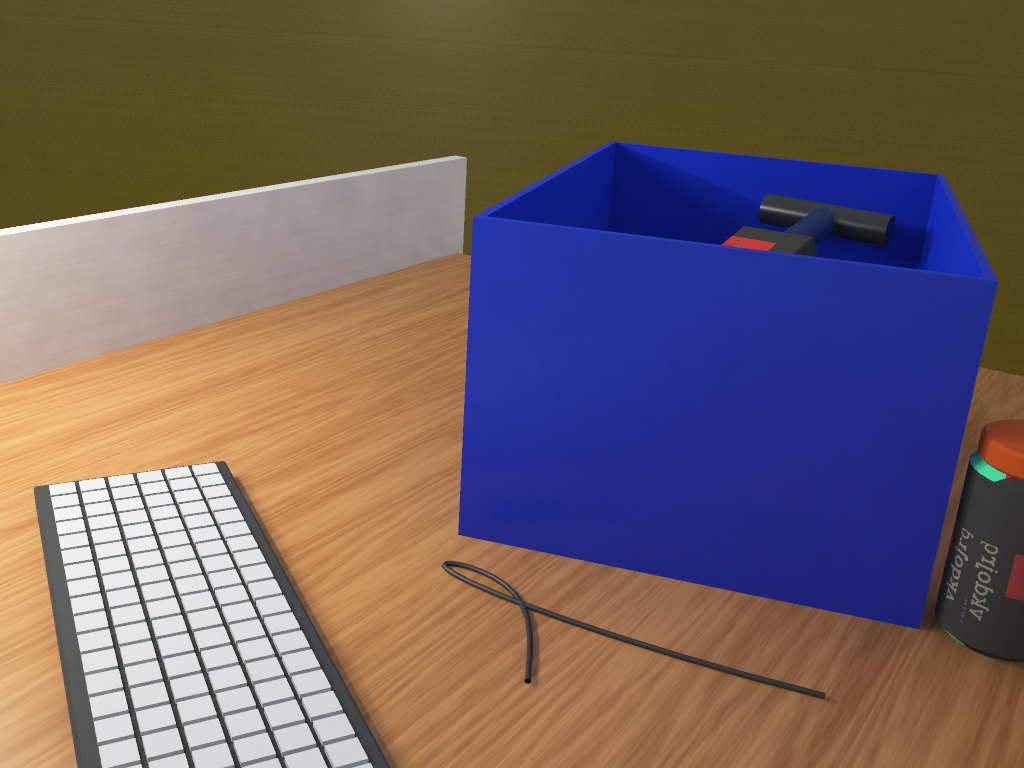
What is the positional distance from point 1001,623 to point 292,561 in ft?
1.408

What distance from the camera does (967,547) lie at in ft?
2.032

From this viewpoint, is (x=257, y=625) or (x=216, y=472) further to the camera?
(x=216, y=472)

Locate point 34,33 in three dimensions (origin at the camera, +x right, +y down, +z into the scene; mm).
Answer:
(-1342, -985, 2987)

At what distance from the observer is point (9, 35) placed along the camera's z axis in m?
2.992

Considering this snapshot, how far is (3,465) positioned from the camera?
785mm

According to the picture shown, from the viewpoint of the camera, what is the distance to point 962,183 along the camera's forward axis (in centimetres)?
303.3

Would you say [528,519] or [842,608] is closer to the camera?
[842,608]

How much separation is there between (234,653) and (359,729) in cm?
8.9

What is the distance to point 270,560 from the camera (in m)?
0.655

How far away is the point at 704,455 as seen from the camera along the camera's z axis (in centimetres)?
65.6

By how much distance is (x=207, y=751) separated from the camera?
19.23 inches

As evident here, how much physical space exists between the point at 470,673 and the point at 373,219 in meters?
0.822

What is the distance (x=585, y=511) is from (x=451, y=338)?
46.4 cm

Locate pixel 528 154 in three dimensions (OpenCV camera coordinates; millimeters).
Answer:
(47, -659, 3052)

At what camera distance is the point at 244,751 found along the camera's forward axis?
0.490 m

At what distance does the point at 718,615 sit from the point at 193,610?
1.019 ft

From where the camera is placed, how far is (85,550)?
647mm

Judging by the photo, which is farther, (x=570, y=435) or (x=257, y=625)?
(x=570, y=435)

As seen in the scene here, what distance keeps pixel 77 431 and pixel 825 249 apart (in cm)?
66.8

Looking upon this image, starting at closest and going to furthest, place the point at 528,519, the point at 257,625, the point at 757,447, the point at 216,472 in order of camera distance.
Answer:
the point at 257,625
the point at 757,447
the point at 528,519
the point at 216,472

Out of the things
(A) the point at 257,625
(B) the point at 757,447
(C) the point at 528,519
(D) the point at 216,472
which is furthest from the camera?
(D) the point at 216,472

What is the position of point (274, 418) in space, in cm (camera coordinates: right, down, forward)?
(-20.0, 2.9, 89.7)
